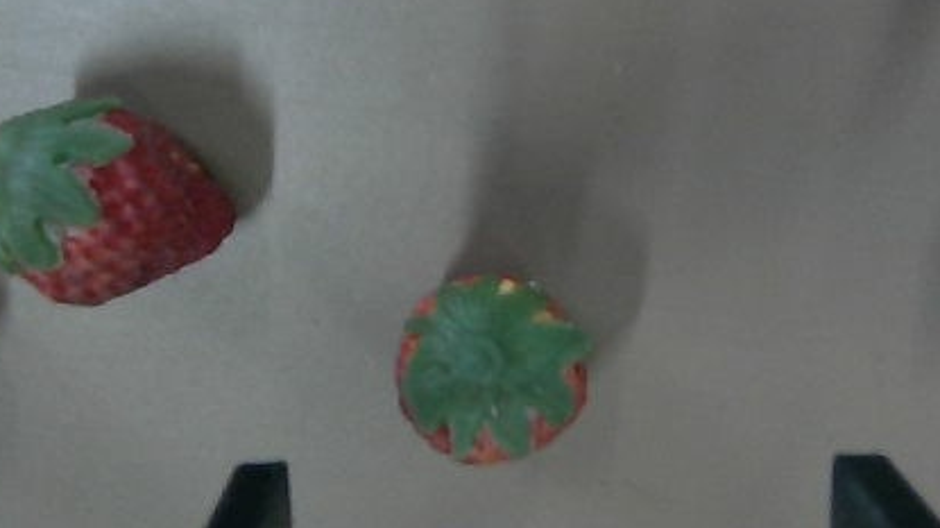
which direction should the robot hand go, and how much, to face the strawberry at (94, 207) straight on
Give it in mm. Jog 67 mm to the left and 46 mm up.
